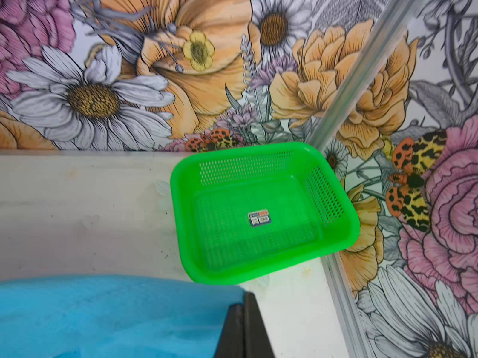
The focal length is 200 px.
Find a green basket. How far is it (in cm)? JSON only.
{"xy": [277, 183], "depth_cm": 55.8}
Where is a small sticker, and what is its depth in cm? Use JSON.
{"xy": [259, 218], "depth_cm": 49.6}
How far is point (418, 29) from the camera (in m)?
0.34
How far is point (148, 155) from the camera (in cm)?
55.0
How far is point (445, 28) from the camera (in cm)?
30.2
